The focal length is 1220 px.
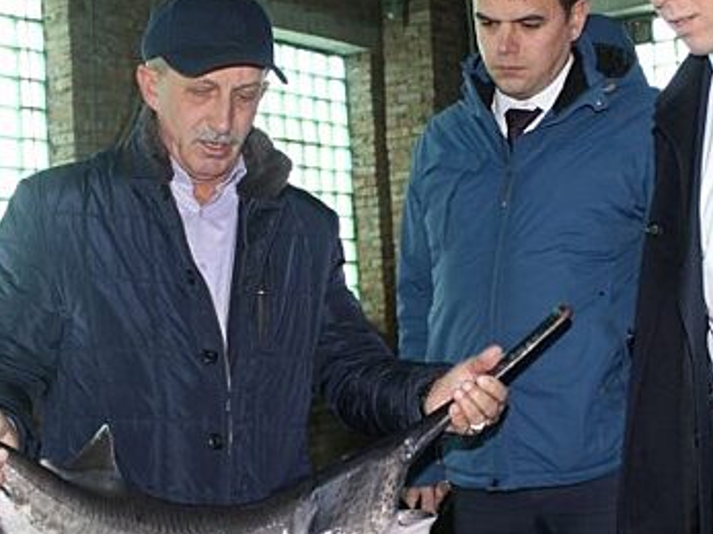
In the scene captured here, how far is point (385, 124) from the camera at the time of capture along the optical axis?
1210 centimetres

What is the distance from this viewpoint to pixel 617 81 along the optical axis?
9.38 ft

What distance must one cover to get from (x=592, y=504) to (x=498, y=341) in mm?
425

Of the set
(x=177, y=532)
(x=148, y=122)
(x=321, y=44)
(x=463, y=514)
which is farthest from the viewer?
(x=321, y=44)

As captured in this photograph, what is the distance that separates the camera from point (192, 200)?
237 cm

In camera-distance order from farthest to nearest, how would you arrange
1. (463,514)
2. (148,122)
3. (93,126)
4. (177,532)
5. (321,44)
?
(321,44) > (93,126) > (463,514) > (148,122) > (177,532)

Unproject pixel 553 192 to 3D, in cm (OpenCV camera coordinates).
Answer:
(45, -17, 277)

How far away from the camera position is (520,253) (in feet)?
9.12

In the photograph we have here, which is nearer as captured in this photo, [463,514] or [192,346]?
[192,346]

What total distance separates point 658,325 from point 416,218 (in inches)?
42.1

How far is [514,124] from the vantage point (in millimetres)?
2951

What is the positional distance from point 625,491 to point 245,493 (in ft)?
2.29

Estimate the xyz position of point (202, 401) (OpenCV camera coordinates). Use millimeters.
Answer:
(-272, 240, 2206)

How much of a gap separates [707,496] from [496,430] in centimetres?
68

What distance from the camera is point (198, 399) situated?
2206 millimetres

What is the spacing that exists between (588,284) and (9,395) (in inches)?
50.4

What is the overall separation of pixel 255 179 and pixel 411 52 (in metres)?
9.88

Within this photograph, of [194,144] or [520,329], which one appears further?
[520,329]

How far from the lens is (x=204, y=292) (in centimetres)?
224

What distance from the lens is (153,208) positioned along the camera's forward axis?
2274 millimetres

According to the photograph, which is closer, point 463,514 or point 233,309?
point 233,309

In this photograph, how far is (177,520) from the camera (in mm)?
1985

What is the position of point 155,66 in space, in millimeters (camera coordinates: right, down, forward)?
(-373, -374, 2329)
